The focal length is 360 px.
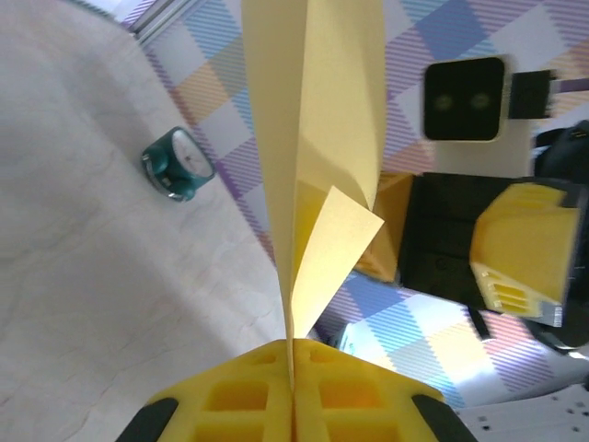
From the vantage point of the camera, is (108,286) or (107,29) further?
(107,29)

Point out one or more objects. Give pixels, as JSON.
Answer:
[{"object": "sheet", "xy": [313, 110]}]

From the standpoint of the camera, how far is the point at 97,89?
1.566ft

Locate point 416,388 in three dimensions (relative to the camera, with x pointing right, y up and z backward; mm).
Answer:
(23, -31, -66)

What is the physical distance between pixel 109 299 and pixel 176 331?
0.269ft

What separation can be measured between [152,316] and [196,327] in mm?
63

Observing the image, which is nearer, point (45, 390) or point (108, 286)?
point (45, 390)

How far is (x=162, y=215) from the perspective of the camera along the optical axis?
46.2 centimetres

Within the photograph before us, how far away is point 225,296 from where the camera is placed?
19.37 inches

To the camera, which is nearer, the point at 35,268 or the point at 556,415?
the point at 35,268

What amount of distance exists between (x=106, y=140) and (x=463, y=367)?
0.75 m

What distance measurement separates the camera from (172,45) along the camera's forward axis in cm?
73.5

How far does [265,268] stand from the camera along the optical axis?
0.65m

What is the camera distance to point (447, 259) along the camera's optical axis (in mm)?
192

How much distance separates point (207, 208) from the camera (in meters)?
0.57

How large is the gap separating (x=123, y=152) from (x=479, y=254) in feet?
1.47

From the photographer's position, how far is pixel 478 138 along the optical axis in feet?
0.61

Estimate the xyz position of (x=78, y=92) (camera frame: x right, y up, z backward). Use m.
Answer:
(-0.260, 0.160, -0.442)
